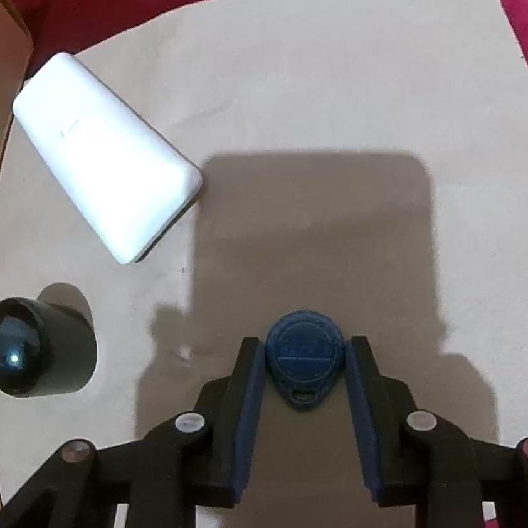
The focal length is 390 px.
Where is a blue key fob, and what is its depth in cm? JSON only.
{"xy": [303, 345], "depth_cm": 12.2}
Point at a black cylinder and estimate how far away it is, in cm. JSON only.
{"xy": [38, 347], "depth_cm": 10.8}
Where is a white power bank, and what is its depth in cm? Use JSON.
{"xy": [115, 166], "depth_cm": 13.6}
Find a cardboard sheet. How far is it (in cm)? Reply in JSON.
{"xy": [362, 124], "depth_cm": 15.2}
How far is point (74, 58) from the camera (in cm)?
16.7
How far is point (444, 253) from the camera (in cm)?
13.9
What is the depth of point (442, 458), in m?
0.06
